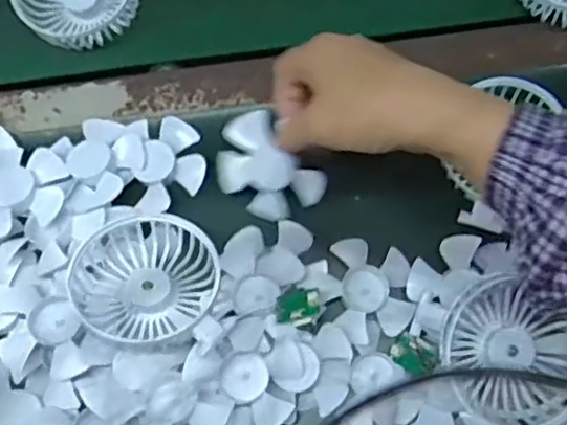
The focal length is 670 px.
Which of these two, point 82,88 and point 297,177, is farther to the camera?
point 82,88

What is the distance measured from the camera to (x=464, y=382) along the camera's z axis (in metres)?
0.400

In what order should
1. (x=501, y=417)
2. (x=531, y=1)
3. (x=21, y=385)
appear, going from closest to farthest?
(x=501, y=417) < (x=21, y=385) < (x=531, y=1)

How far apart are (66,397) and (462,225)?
0.919 feet

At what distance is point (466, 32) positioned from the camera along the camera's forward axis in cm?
51.3

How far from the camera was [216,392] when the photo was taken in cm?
42.1

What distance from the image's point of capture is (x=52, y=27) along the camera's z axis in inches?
21.33

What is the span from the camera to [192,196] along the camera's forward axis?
0.486m

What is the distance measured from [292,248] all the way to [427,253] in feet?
0.301

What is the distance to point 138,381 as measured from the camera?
0.430 metres

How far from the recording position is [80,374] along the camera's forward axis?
1.443 feet

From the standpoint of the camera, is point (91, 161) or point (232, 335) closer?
point (232, 335)

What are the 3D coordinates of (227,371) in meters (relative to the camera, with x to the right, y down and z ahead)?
(-0.034, 0.099, 0.425)

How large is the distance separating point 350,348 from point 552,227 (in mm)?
180

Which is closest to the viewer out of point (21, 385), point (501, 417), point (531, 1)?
point (501, 417)

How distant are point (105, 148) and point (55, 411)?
179mm

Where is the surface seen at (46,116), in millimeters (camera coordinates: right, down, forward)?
(-173, -70, 523)

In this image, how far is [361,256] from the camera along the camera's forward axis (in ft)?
1.499

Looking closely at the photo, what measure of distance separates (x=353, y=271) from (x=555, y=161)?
18.2 cm

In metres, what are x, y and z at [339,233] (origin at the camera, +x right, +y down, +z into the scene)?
(0.039, 0.015, 0.472)

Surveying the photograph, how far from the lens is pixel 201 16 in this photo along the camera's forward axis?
1.891 feet

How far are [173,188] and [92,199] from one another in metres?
0.054

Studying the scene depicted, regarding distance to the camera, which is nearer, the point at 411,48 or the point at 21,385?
the point at 21,385
